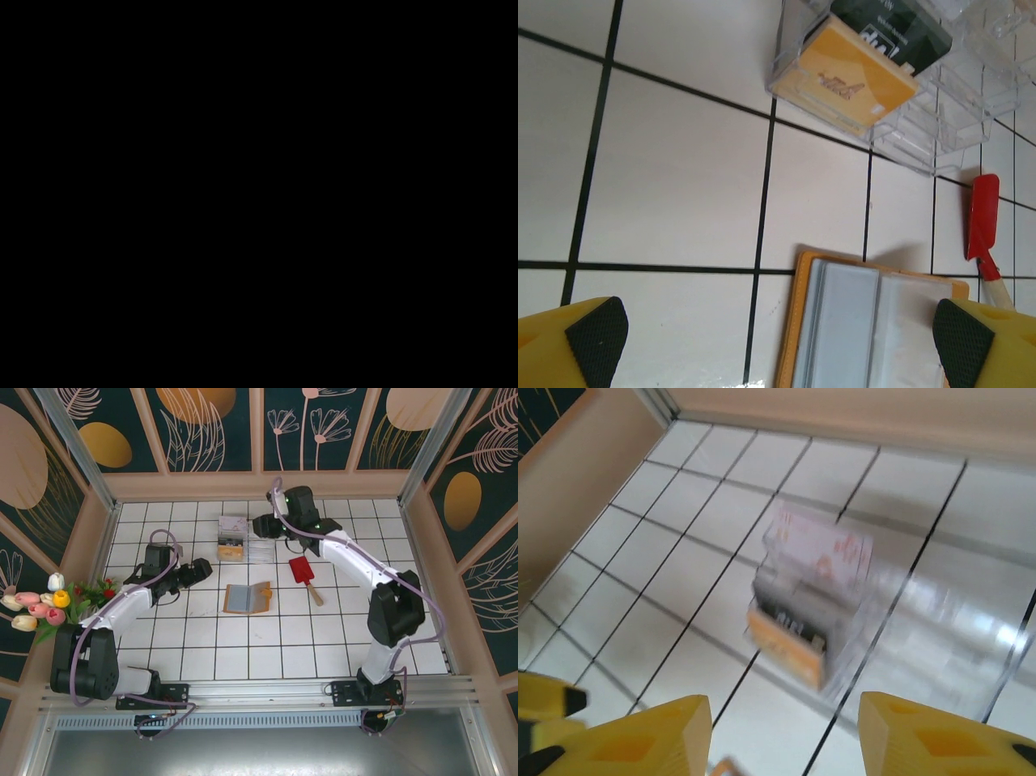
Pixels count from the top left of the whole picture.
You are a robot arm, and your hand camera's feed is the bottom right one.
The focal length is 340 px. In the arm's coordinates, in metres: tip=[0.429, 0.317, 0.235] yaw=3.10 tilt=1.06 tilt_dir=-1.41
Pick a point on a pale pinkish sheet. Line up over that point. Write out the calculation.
Pale pinkish sheet: at (821, 548)
Spot straight below the gripper: (880, 765)
Gap right in the image: about -0.009 m
Gap up in the image: about 0.143 m
Image right, in the arm's axes = (cos(yaw), sin(yaw)) = (cos(3.10), sin(3.10)) = (-0.999, 0.042)
Image up, in the arm's axes = (-sin(yaw), cos(yaw)) = (-0.042, -0.999)
Move = gap right * image right + gap up * image up = -0.009 * (-0.999, 0.042) + 0.143 * (-0.042, -0.999) = (0.003, -0.143) m
Target = tip + move = (0.429, 0.317) + (0.003, -0.143) = (0.432, 0.174) m
Length of the move = sqrt(0.003^2 + (-0.143)^2) = 0.143 m
Already lined up (within 0.02 m)? 0.143 >= 0.02, so no
